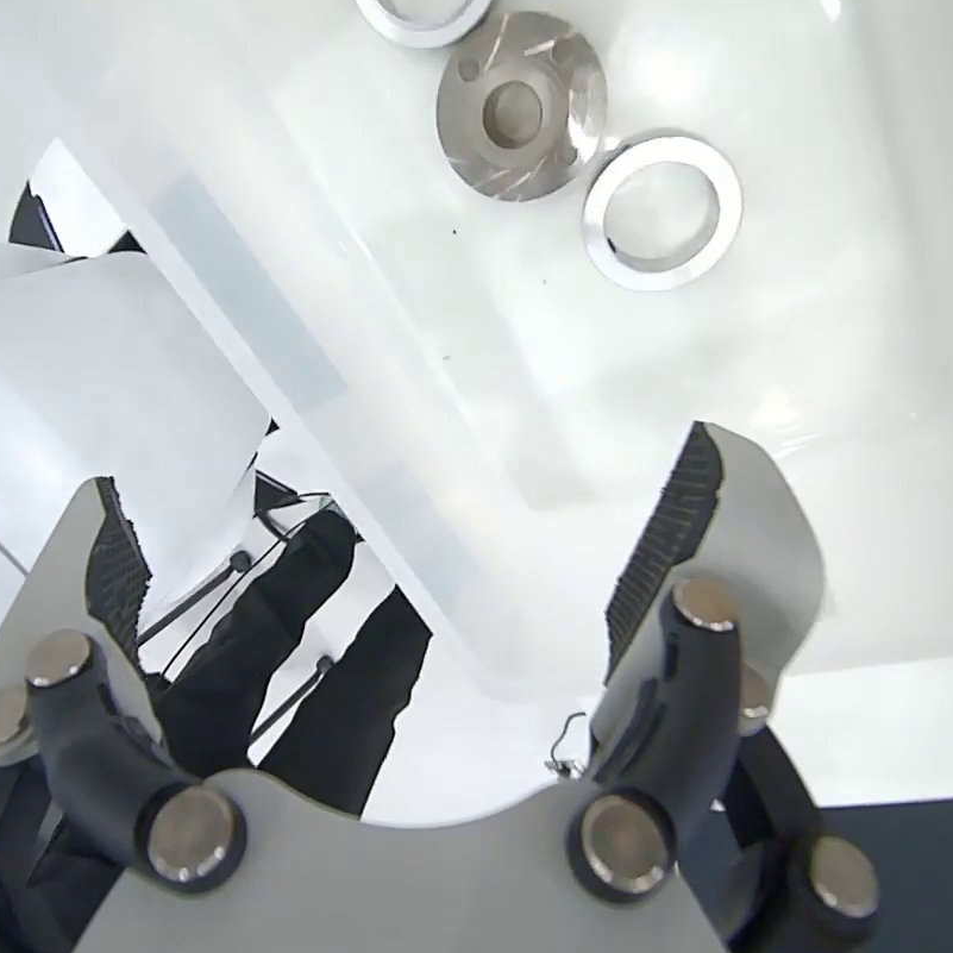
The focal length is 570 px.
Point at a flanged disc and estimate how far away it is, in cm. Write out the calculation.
Position in the image: (524, 123)
Edge pixels: (437, 106), (606, 106)
Size in the image = 606 - 437 = 169 px
Real size: about 5.5 cm
Depth = focal length * real size / size in the image = 570 * 5.5 / 169 = 18.6 cm
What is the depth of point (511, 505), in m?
0.294
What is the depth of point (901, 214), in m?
0.175
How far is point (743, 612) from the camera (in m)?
0.083
